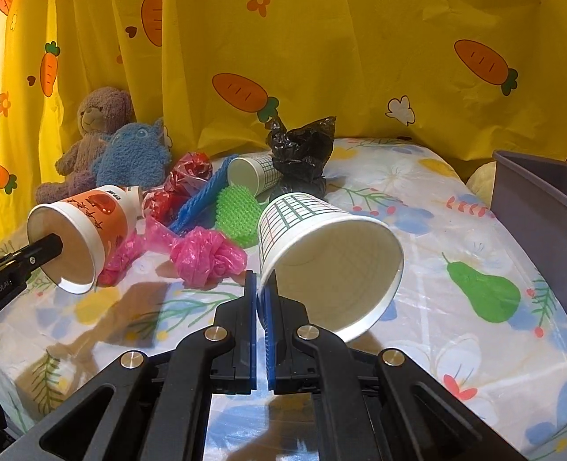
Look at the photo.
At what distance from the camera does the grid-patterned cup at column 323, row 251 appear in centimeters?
16.1
